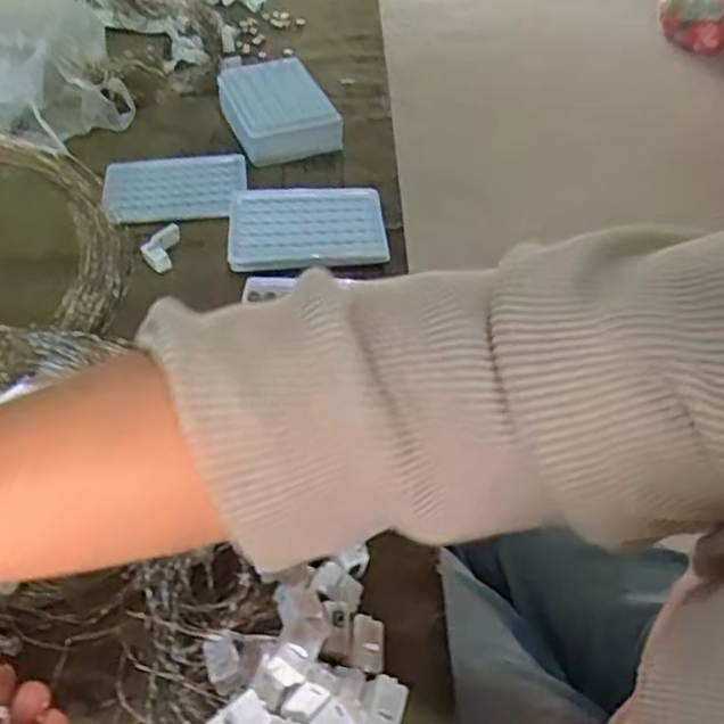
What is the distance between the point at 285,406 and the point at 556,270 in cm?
10.2

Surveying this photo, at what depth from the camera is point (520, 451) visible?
23.9 centimetres

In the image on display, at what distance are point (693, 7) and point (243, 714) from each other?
8.664 feet

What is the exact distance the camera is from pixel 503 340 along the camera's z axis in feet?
0.774

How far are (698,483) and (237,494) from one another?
0.495ft

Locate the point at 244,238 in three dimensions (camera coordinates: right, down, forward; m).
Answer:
(-0.099, -0.104, 0.613)

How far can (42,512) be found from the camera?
0.257m

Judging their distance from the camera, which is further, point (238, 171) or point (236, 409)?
point (238, 171)

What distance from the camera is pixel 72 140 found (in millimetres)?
756

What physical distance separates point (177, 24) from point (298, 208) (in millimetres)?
387

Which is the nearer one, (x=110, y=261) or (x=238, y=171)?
(x=110, y=261)

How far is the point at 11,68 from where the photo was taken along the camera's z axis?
764mm

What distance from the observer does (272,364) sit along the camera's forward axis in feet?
0.830

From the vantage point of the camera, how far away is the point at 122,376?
257 mm

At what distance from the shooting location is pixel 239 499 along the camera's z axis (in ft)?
0.835

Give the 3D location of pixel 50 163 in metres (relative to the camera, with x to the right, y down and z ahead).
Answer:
(-0.223, -0.142, 0.525)

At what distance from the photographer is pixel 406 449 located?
25.6 cm

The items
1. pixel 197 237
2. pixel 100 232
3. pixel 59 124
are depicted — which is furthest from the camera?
pixel 59 124

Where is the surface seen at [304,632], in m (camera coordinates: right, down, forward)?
(-0.027, 0.126, 0.340)

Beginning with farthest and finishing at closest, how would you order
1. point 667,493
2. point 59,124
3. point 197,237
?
1. point 59,124
2. point 197,237
3. point 667,493

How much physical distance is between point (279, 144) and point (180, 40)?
27.5 centimetres

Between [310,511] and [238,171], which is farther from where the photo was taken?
[238,171]

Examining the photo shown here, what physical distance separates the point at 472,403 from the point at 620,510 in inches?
2.35
